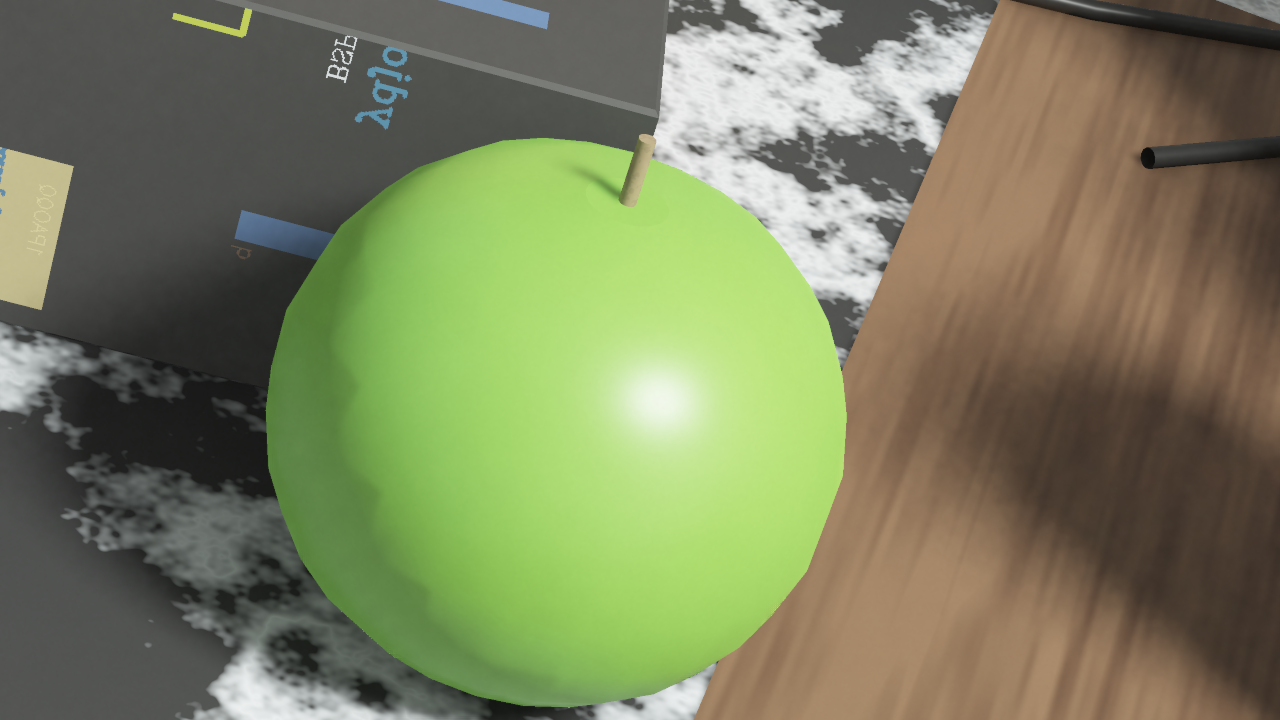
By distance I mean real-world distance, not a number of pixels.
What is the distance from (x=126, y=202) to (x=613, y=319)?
10.4cm

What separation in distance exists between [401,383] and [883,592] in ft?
0.38

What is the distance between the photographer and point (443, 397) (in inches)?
18.92

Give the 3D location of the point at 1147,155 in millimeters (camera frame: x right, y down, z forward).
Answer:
(98, -40, 713)

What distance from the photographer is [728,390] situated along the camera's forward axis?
19.15 inches

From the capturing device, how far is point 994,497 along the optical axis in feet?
1.98

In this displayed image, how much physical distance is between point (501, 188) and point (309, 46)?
56 millimetres

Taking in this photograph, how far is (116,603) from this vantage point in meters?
0.52

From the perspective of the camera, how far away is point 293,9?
53.7 cm

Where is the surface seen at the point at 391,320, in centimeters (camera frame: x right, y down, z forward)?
(-3.3, -0.5, 48.7)

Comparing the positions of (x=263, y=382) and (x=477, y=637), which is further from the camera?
(x=263, y=382)

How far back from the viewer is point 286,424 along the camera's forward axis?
1.641 ft

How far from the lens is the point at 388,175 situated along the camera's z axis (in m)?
0.55

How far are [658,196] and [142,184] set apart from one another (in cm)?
9.2

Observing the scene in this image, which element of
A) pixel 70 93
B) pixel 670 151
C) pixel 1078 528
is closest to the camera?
pixel 70 93

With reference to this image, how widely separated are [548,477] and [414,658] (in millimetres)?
40

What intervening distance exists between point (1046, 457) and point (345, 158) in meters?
0.14

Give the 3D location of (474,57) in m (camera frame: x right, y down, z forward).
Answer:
(-0.024, -0.044, 0.540)

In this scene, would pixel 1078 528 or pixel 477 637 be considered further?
pixel 1078 528

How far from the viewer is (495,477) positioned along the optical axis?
18.86 inches

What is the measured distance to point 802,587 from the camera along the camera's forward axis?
56.7cm

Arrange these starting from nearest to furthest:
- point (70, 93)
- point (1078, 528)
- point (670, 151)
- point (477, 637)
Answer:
1. point (477, 637)
2. point (70, 93)
3. point (1078, 528)
4. point (670, 151)

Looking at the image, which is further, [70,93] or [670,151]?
[670,151]
